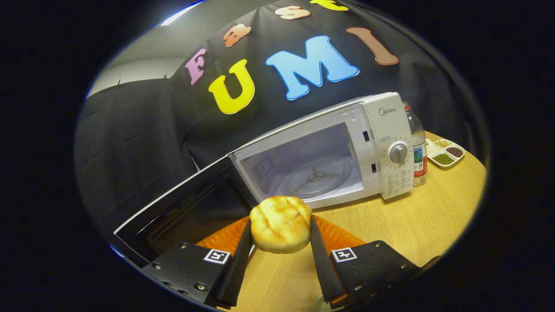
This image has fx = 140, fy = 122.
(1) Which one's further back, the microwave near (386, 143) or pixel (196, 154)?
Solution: pixel (196, 154)
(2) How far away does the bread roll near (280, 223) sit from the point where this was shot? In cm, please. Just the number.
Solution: 10.9
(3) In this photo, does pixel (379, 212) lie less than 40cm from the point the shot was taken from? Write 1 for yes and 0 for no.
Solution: 1
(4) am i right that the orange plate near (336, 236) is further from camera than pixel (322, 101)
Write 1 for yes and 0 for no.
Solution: 0
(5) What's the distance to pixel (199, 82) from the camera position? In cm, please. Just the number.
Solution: 68.1
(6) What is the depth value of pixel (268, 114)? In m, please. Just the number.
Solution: 0.615
